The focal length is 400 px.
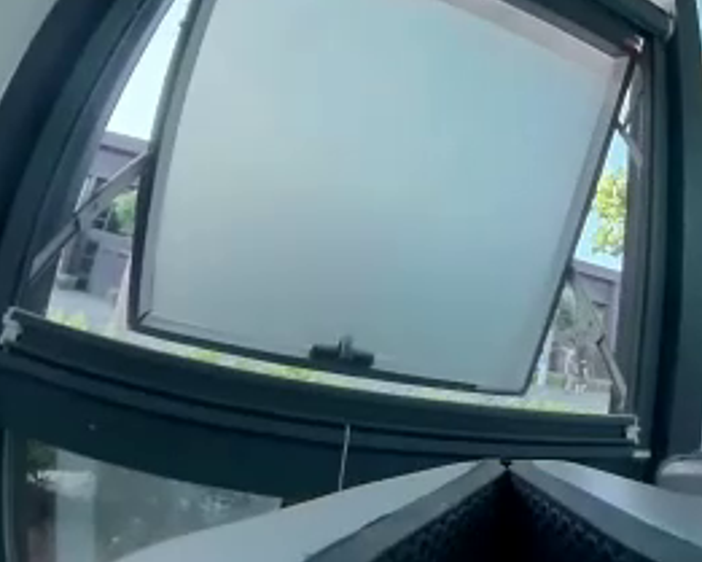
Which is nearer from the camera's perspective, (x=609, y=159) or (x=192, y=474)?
(x=192, y=474)

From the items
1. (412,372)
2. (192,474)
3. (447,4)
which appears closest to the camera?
(192,474)

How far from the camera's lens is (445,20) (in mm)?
651

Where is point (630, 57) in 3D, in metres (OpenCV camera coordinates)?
(0.518, -0.452, 0.599)

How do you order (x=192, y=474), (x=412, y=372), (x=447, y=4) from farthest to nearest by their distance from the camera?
(x=412, y=372), (x=447, y=4), (x=192, y=474)

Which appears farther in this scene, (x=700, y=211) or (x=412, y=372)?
(x=412, y=372)

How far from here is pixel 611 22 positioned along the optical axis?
0.56 m

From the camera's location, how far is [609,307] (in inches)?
23.15

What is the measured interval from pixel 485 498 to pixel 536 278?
76.5cm

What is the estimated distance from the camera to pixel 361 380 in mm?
793

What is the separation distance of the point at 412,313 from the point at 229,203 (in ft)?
1.28

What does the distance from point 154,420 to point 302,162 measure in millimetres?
472

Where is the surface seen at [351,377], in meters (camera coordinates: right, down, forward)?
(-0.004, 0.185, 0.790)

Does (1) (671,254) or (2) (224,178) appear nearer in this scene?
(1) (671,254)

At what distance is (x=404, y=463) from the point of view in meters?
0.44

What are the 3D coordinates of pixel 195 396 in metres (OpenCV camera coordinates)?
(-0.164, 0.117, 0.430)

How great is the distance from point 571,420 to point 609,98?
63.3 cm

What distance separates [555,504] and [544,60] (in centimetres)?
82.0

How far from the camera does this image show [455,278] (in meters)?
0.77

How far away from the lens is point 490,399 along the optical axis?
2.644ft

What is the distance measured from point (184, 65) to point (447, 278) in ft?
1.98

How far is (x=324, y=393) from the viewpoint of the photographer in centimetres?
43.9

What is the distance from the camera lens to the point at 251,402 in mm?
434
